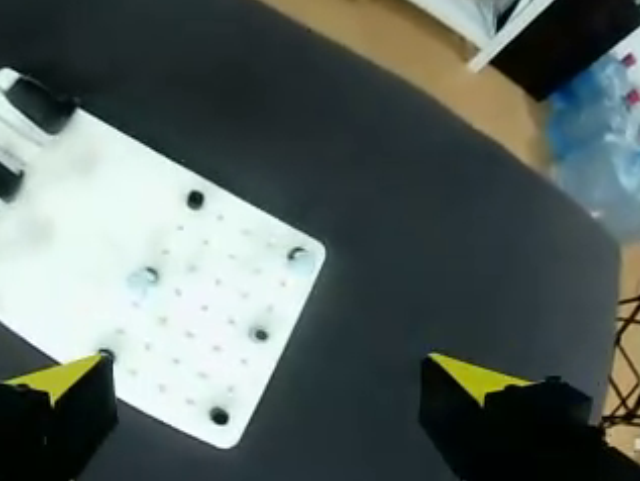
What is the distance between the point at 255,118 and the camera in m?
0.322

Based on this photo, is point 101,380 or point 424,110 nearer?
point 101,380

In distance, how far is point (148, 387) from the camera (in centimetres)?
24.4

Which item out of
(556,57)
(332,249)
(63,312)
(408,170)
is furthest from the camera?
(556,57)

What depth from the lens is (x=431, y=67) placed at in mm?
1473

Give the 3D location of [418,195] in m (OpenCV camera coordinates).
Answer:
(0.085, -0.038, 0.357)

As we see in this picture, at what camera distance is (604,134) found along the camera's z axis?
1262 millimetres

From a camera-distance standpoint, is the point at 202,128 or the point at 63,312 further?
the point at 202,128

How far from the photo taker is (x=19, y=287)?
0.227 metres

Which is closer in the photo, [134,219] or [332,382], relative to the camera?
[134,219]

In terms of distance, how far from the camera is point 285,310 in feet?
0.945

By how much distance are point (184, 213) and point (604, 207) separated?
160.3 cm

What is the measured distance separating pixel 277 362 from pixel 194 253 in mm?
92

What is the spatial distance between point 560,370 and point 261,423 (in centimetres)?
30.3

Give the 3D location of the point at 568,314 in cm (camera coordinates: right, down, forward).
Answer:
(26.4, 8.1, 39.4)

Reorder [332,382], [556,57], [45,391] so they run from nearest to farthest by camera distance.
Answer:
1. [45,391]
2. [332,382]
3. [556,57]

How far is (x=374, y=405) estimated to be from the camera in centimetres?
29.8

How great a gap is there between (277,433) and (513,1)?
1.868 meters

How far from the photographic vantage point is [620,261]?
0.463 m

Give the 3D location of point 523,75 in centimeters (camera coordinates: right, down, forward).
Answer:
(88.7, -68.5, 158.6)

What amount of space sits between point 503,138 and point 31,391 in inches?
66.34

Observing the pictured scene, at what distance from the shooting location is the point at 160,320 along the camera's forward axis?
0.843ft

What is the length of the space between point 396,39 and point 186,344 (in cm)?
149.6
